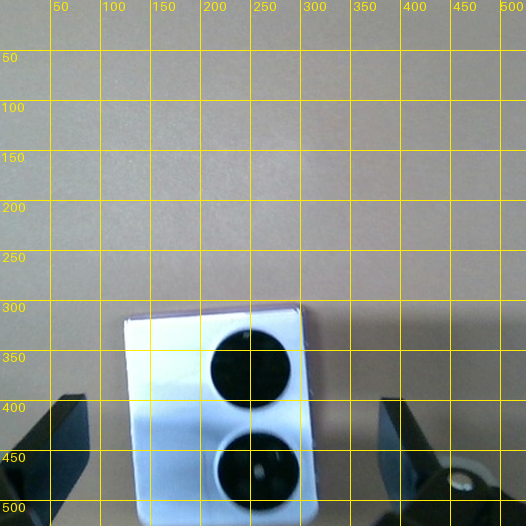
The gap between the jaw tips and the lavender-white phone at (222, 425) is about 4.1 cm.
